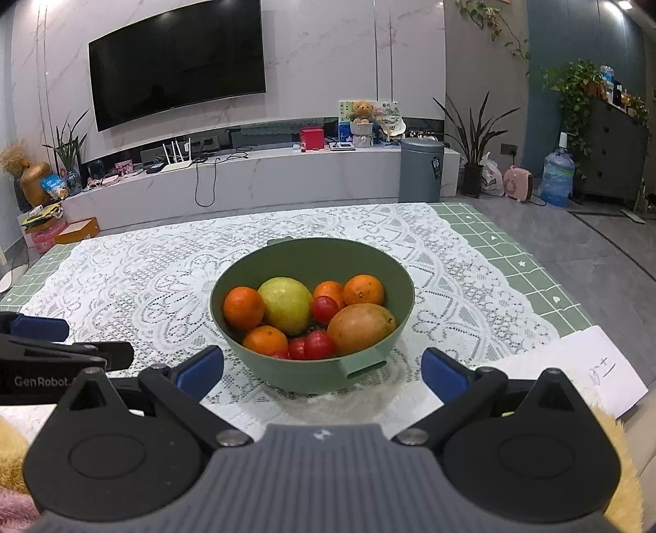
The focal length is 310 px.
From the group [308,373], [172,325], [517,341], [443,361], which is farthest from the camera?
[172,325]

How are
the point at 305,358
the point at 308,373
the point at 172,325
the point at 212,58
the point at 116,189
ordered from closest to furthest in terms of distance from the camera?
1. the point at 308,373
2. the point at 305,358
3. the point at 172,325
4. the point at 212,58
5. the point at 116,189

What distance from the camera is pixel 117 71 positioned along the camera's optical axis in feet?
4.31

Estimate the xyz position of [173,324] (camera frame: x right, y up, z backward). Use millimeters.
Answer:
(-200, -64, -373)

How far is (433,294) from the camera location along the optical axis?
40.4 centimetres

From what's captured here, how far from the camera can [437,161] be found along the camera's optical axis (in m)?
1.52

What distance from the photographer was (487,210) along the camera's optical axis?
1710mm

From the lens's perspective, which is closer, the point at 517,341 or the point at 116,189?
the point at 517,341

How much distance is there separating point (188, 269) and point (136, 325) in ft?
0.48

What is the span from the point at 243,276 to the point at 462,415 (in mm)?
307

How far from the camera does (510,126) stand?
6.032ft

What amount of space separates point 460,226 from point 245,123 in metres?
1.67

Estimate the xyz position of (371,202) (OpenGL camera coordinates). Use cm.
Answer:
(28.8, 44.6, -180.8)

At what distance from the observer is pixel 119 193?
1.65m

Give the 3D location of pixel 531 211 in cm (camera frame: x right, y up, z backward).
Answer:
(142.3, 44.4, -172.5)

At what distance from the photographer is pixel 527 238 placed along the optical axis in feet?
4.62

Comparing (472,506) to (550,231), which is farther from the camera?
(550,231)

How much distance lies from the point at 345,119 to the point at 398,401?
1.89 m

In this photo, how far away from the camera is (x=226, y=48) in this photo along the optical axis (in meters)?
1.39

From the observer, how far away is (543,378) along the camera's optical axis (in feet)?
0.23

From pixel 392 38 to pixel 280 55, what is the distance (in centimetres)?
72.8

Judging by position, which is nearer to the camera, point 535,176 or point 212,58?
point 212,58

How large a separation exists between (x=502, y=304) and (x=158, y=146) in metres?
2.15
